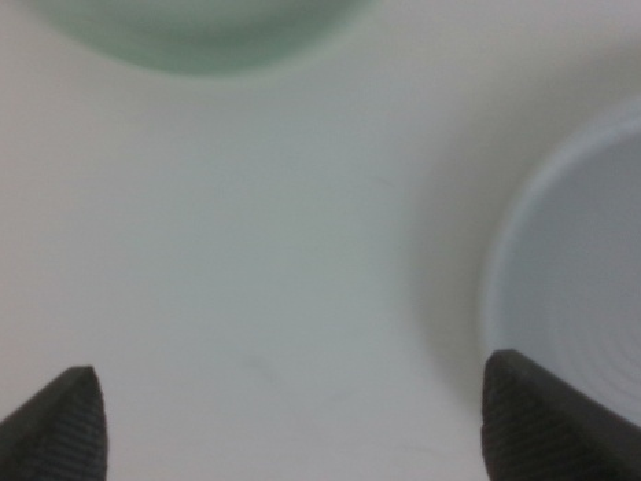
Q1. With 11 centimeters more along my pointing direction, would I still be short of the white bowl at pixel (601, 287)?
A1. yes

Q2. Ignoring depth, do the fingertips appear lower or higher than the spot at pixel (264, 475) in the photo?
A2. higher

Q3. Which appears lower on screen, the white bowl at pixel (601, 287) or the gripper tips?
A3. the gripper tips

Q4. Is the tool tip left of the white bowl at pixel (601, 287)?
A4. yes

